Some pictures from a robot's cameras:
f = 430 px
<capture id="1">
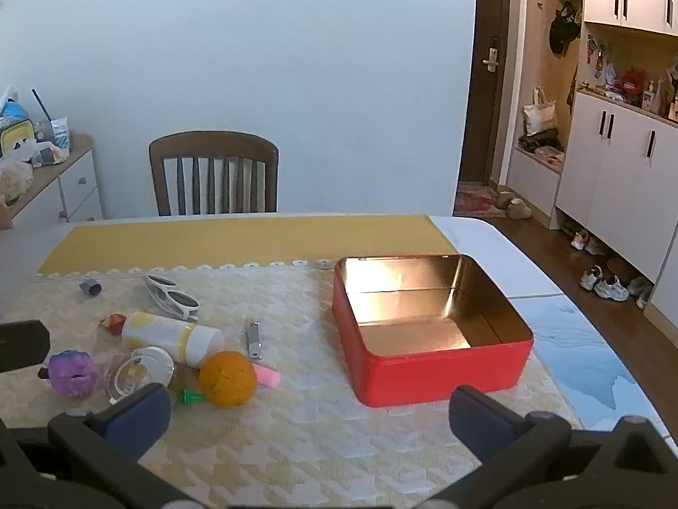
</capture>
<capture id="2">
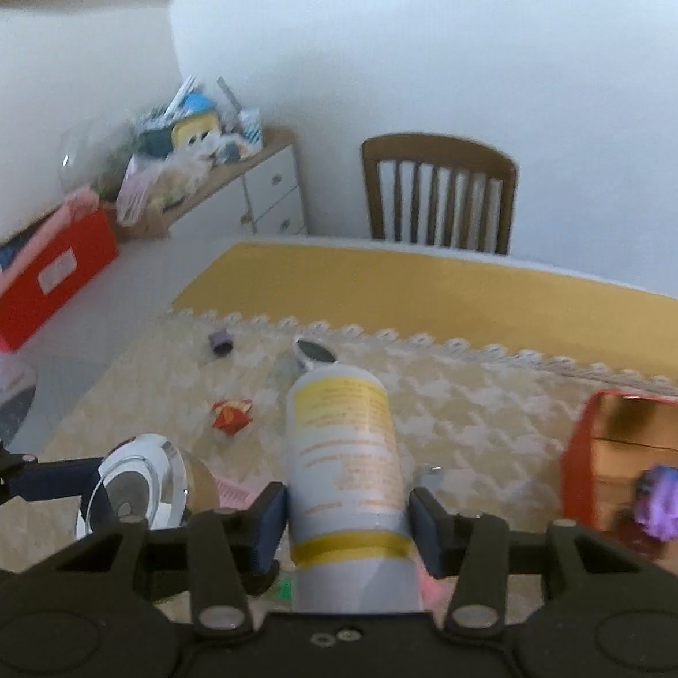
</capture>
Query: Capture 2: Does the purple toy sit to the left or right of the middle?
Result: right
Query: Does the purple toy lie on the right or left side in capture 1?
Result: left
